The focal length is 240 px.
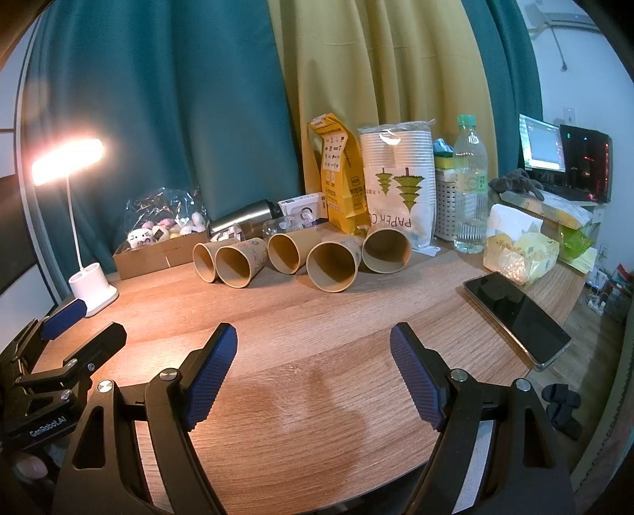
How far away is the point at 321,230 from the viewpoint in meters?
0.571

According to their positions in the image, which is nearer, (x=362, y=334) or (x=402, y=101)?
(x=362, y=334)

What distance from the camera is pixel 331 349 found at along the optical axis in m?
0.241

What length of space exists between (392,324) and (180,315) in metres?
0.298

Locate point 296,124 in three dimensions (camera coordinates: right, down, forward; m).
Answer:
(-0.045, -0.342, 0.552)

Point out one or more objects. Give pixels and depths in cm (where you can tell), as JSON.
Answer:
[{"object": "water bottle", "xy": [470, 186]}, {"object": "phone", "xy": [519, 317], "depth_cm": 20.0}]

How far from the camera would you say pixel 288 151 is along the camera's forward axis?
56.1 centimetres

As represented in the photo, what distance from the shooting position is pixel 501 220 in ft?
0.916

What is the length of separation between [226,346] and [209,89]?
56.1cm

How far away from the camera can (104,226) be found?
0.471 metres

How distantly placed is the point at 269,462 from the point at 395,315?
0.208 meters

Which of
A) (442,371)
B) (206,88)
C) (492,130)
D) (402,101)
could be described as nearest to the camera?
(442,371)

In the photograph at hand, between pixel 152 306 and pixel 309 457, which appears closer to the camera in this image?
pixel 309 457

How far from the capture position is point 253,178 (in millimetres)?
555

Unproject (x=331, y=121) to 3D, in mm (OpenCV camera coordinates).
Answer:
(34, -270, 421)

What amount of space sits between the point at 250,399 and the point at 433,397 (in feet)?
0.592

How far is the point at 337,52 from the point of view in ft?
1.497

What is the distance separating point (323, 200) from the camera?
0.597 meters
